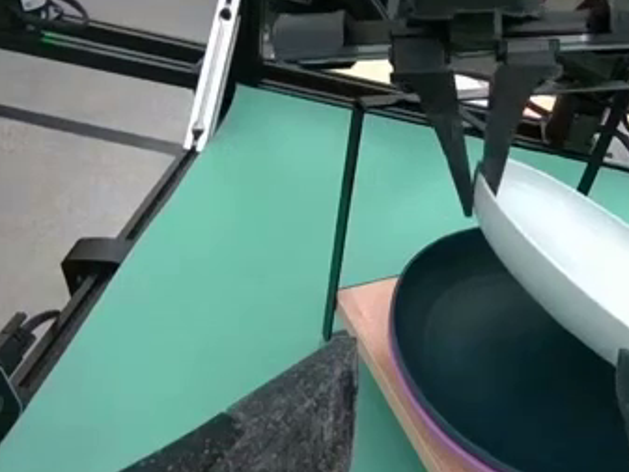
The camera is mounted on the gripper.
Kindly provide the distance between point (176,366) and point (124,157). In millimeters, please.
roughly 1717 mm
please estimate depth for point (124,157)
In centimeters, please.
About 200 cm.
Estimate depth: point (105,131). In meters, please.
The depth is 2.11 m.
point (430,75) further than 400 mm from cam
No.
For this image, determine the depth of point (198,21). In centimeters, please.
Its depth is about 279 cm.
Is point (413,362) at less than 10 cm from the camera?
No.
